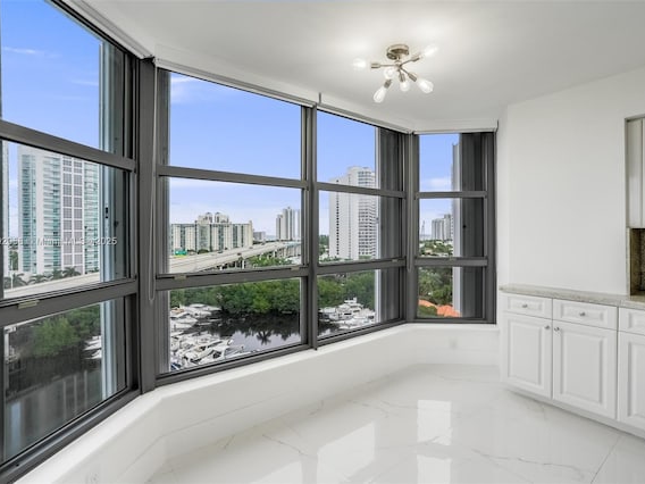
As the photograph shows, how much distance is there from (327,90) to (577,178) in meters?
2.09

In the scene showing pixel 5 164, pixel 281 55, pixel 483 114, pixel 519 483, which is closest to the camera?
pixel 5 164

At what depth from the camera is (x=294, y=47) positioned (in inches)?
89.0

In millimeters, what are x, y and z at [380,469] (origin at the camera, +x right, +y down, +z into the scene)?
(329, 1274, 2042)

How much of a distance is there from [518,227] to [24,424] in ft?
11.4

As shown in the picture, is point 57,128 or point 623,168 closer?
point 57,128

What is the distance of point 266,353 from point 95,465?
126cm

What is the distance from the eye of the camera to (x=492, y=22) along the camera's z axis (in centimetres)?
194

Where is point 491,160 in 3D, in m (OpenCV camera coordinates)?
(1.74, -0.84, 3.72)

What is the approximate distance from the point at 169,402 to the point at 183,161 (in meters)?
1.49

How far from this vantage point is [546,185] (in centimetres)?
297

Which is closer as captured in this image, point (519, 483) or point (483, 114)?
point (519, 483)

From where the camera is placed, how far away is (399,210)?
384 cm

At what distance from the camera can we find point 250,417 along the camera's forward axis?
8.23 ft

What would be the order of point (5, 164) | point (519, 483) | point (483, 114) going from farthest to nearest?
point (483, 114) > point (519, 483) > point (5, 164)

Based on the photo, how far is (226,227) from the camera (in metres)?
2.62

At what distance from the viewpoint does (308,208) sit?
304 centimetres

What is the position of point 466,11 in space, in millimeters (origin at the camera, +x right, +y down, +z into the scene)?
(738, -1179, 1857)

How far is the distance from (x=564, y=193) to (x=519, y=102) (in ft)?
2.94

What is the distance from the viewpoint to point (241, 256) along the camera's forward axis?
269 centimetres

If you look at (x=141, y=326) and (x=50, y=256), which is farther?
(x=141, y=326)

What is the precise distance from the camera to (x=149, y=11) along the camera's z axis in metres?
1.92

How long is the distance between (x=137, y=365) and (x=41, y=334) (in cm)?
63
